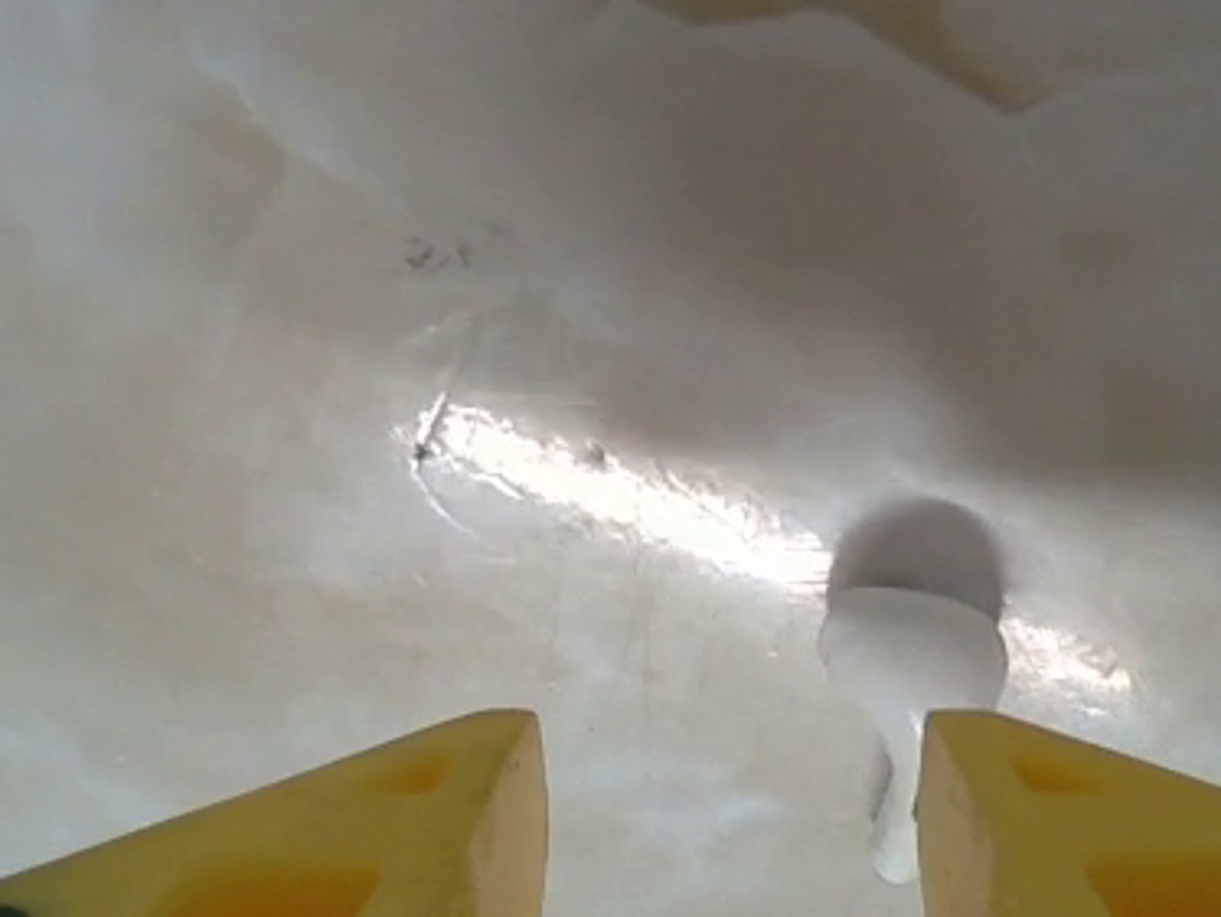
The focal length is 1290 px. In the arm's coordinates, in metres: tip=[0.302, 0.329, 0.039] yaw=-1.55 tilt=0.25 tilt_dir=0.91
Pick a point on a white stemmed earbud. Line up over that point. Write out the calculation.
White stemmed earbud: pixel (912, 677)
Going straight down, the gripper lands at: (790, 578)
Error right in the picture ≈ 0.012 m
Error up in the picture ≈ -0.006 m
Picture right, in the arm's axes = (cos(yaw), sin(yaw)) = (cos(-1.55), sin(-1.55)) = (0.021, -1.000)
Picture up, in the arm's axes = (-sin(yaw), cos(yaw)) = (1.000, 0.021)
Move = error right · picture right + error up · picture up = 0.012 · (0.021, -1.000) + (-0.006) · (1.000, 0.021) = (-0.006, -0.012) m
New position = tip + move = (0.302, 0.329) + (-0.006, -0.012) = (0.296, 0.317) m
Length of the move = √((-0.006)² + (-0.012)²) = 0.013 m
Already lined up (within 0.02 m)? 0.013 < 0.02, so yes
